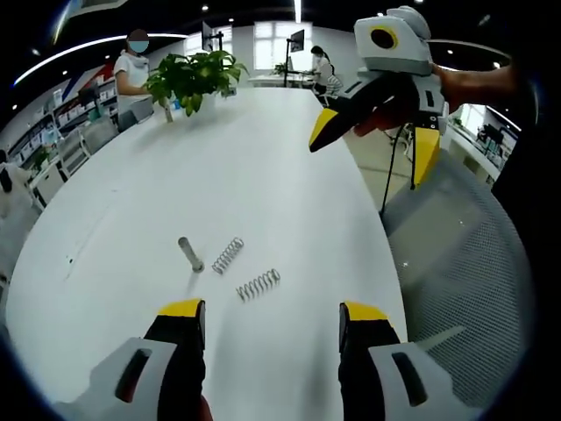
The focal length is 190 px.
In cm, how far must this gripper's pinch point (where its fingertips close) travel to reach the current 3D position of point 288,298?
8.7

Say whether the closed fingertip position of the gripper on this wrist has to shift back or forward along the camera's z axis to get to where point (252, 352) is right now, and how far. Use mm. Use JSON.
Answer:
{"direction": "forward", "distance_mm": 37}

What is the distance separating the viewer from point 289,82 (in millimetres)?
2375

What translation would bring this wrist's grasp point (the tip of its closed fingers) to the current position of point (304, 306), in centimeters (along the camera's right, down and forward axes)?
(2.9, 3.9, 7.4)

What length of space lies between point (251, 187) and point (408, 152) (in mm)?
2857

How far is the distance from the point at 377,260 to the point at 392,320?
0.09 metres

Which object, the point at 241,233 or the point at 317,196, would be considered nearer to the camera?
the point at 241,233

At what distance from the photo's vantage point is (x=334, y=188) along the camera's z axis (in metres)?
0.34

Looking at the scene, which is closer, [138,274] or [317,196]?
[138,274]

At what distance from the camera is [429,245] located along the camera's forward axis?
0.691 ft

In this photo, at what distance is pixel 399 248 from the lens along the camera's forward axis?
0.26m

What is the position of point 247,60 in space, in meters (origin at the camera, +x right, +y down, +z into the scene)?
(-0.771, -4.322, 3.665)

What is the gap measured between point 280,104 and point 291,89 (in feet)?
2.37

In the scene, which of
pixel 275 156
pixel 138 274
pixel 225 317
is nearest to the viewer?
pixel 225 317

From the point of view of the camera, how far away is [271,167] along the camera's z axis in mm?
381

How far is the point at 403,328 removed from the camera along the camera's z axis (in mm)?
159

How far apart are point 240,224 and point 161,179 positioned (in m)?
0.24

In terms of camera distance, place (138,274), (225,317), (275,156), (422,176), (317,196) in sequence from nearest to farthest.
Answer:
(422,176) < (225,317) < (138,274) < (317,196) < (275,156)

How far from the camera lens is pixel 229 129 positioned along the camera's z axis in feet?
1.81

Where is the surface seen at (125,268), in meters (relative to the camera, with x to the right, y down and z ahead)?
(-0.226, 0.075, 0.205)

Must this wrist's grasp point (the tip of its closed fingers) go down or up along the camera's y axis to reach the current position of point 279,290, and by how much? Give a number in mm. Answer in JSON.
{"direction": "down", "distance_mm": 24}

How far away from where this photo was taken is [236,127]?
562 mm

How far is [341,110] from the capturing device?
14.8 cm

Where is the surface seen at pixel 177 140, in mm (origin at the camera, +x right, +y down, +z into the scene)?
(-325, -259, 513)

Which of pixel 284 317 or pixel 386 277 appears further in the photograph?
pixel 386 277

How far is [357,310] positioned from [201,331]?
0.09 m

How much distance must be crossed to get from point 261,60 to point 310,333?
5639 millimetres
